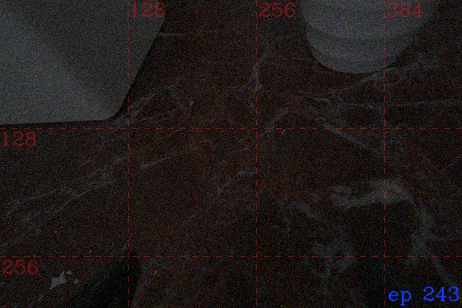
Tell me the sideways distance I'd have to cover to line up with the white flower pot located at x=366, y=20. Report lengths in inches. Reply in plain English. The sideways correction needed to align the end effector with the white flower pot located at x=366, y=20 is 3.6in right.
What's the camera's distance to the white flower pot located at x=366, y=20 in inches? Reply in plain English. The camera sees the white flower pot located at x=366, y=20 at a depth of 6.5in.
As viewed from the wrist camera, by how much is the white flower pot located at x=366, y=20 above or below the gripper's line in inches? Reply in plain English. Viewed through the wrist-mounted camera, the white flower pot located at x=366, y=20 is displaced vertically from the gripper's boresight by 3.3in up.
